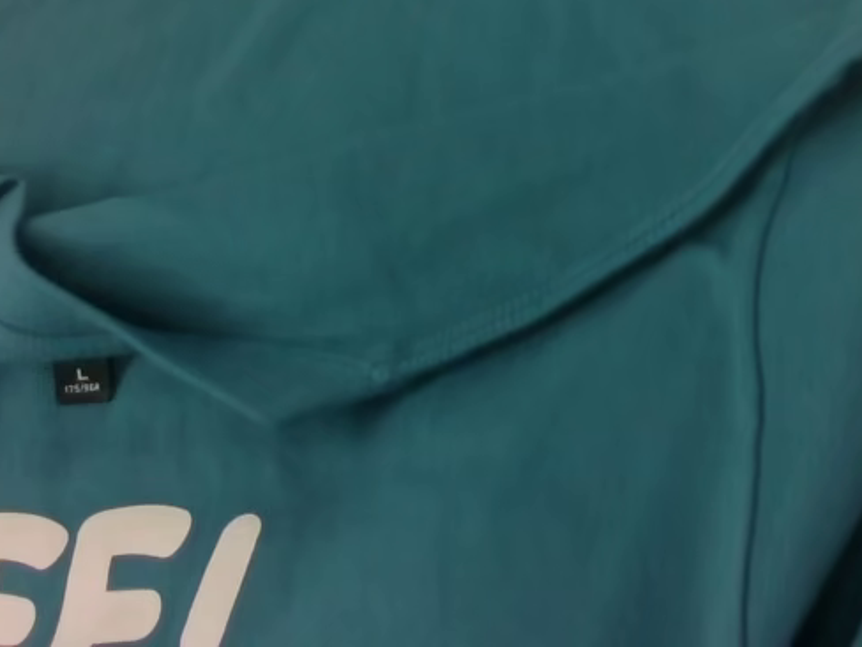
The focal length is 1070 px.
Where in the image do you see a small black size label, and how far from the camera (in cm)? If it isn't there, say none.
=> [89, 379], 31 cm
